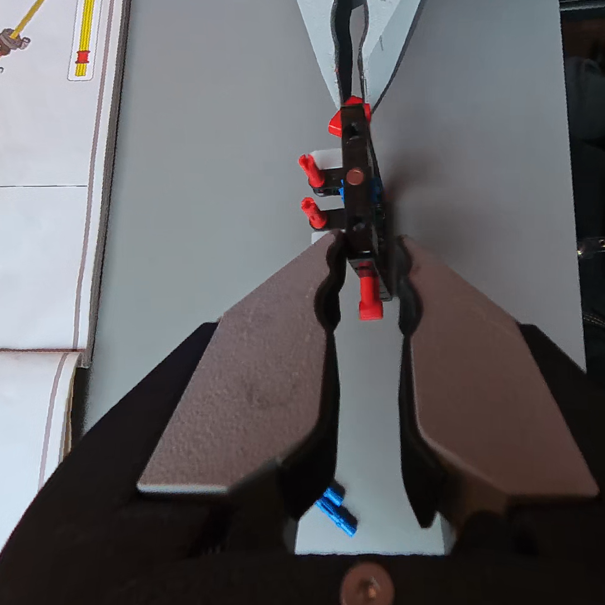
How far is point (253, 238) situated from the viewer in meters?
0.239

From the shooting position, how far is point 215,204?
24.5 centimetres

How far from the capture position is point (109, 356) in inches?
9.47

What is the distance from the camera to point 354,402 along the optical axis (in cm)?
21.8

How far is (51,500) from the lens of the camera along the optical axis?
7.1 centimetres

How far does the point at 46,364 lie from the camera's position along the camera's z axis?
232mm

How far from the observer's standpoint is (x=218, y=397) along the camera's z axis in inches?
3.25

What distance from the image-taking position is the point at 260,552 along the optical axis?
6.0cm
